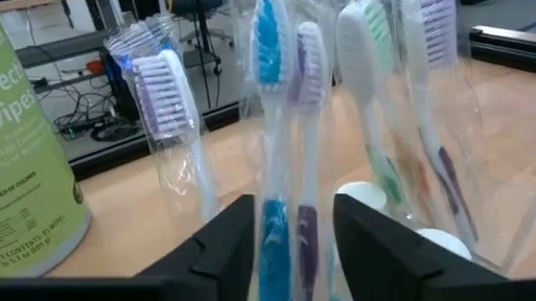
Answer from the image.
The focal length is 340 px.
**The toothbrush @ (428, 0), relative to the gripper: left side or right side?**
Right

**What move do the gripper fingers need, in their own frame, to reach the purple-bristled brush @ (310, 86)? Answer in mm. Roughly is fine. Spell it out.**
Right five millimetres / up thirty-eight millimetres / forward five millimetres

**Distance the end effector must still advance to draw even with the toothbrush @ (428, 0)? Answer in mm. Roughly is fine. Spell it out.**
Nineteen millimetres

